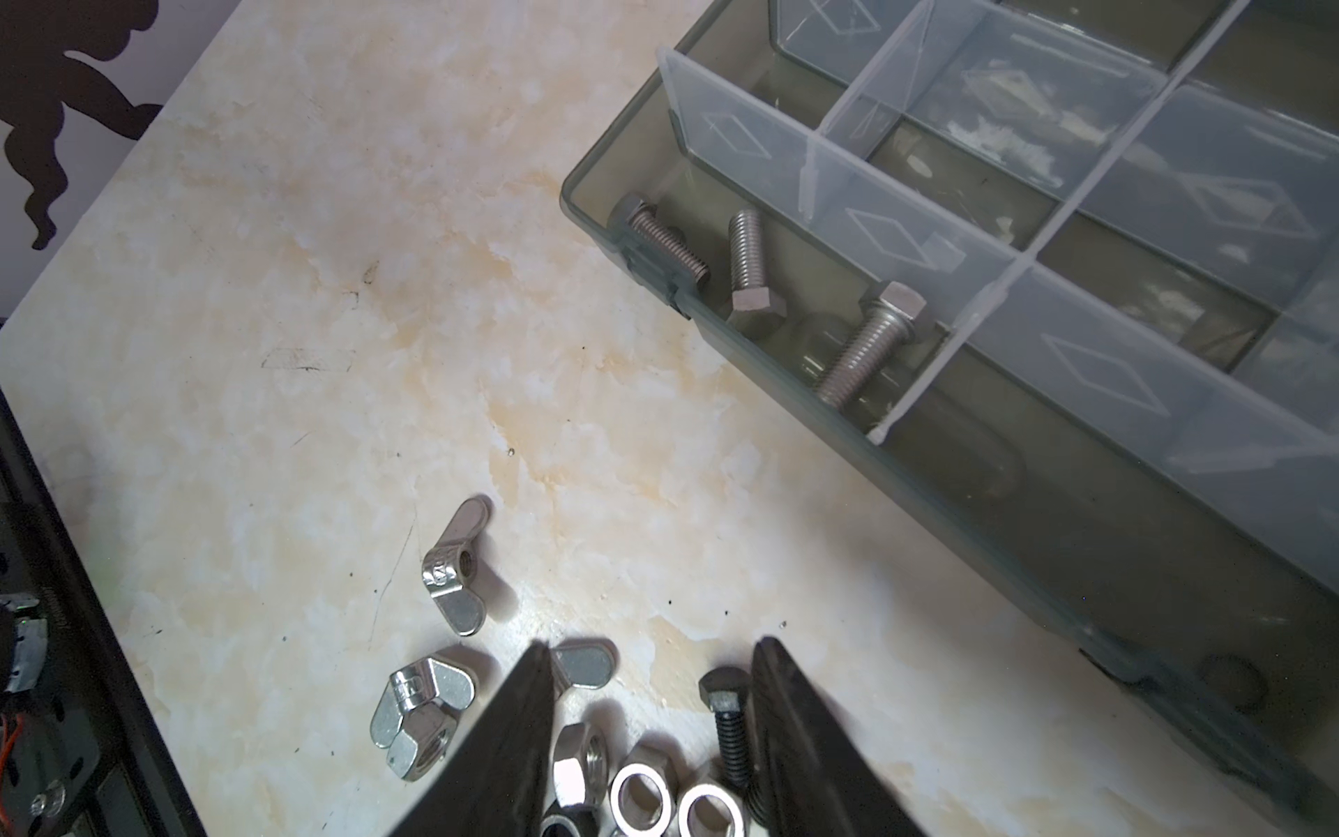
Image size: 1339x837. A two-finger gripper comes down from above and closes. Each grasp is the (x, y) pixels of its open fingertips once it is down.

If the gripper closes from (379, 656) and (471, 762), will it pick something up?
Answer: Yes

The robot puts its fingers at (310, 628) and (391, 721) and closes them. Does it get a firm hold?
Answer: No

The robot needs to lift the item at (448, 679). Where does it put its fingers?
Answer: [[388, 653], [468, 756]]

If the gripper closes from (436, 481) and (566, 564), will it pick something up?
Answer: No

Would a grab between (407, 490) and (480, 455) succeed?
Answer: No

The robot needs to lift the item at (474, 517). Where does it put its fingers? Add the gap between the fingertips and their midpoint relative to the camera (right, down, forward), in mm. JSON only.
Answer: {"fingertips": [[408, 537], [535, 633]], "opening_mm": 79, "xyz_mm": [-84, 78, 214]}

